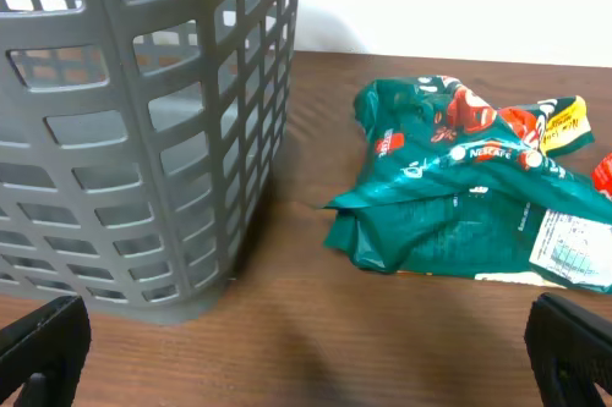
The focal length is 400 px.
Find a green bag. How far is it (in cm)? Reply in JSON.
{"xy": [466, 207], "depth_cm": 25.0}
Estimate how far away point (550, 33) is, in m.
0.556
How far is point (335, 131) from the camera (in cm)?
43.5
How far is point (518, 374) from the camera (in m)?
0.238
